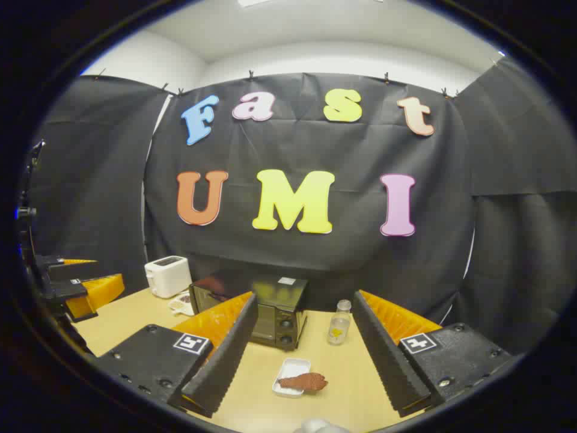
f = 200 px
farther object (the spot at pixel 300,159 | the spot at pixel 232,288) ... The spot at pixel 300,159
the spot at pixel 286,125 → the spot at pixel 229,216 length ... 57 cm
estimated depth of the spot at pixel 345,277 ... 78 cm
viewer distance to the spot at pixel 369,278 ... 77 cm
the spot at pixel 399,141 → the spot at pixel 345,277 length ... 76 cm
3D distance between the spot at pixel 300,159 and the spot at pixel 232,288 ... 66 cm
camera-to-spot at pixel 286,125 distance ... 86 cm
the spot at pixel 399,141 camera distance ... 74 cm
